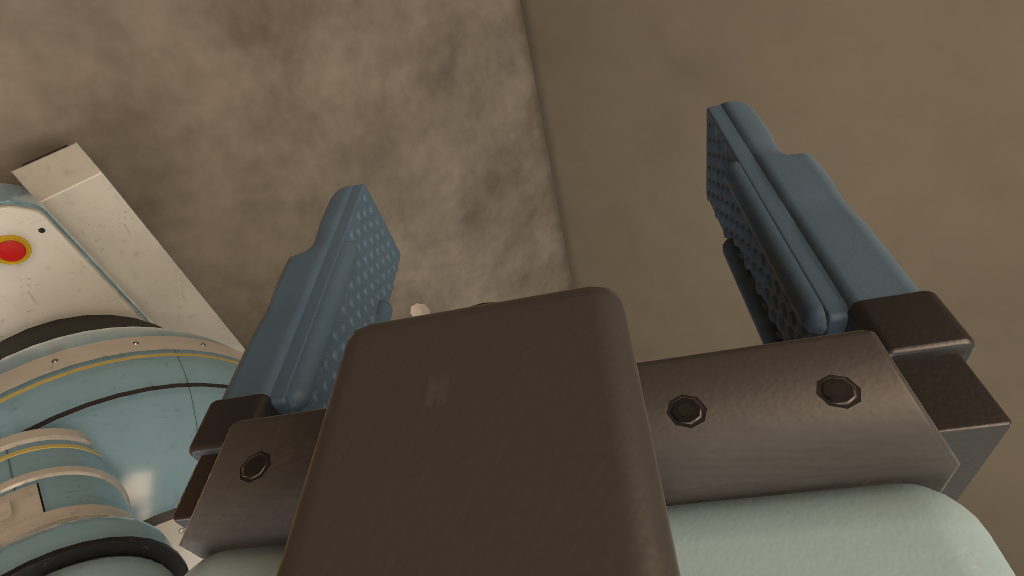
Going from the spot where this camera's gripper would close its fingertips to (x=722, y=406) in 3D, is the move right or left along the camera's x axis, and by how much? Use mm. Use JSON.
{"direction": "right", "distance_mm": 19}

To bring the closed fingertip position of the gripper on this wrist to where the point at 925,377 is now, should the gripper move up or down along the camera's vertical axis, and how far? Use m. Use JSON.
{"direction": "down", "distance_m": 0.041}

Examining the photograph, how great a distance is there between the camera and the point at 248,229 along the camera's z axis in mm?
1272

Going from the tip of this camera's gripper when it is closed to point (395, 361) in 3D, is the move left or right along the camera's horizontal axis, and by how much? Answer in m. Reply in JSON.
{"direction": "left", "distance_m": 0.019}

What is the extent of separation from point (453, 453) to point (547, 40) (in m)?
1.747

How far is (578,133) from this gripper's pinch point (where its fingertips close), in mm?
1686

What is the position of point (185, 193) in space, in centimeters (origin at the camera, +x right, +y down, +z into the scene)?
(-70.3, -20.4, 115.0)

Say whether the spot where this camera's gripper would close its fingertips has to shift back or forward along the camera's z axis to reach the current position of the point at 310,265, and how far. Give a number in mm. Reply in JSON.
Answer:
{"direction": "back", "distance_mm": 27}

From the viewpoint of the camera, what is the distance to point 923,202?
3.772 feet

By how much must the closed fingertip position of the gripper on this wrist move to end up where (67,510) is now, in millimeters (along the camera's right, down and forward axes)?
(-411, 231, 330)

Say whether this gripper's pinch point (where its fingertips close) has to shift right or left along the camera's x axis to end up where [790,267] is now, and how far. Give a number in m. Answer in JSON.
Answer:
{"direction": "right", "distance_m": 0.042}

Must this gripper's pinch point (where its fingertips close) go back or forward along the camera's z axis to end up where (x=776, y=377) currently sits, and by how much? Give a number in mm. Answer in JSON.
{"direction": "back", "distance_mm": 88}

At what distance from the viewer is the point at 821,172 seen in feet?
0.354

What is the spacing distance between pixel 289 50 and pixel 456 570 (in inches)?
54.09

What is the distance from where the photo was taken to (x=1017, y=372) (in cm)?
122.5

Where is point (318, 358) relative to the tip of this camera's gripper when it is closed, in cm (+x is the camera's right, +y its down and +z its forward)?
(-4.7, 4.3, -4.7)

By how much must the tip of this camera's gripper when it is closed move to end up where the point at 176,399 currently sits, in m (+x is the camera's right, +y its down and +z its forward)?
(-0.430, 0.170, 0.518)

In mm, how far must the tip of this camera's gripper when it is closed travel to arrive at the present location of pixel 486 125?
1598

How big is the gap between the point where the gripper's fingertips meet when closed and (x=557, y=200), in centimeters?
193.1

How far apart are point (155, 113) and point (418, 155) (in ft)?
2.126
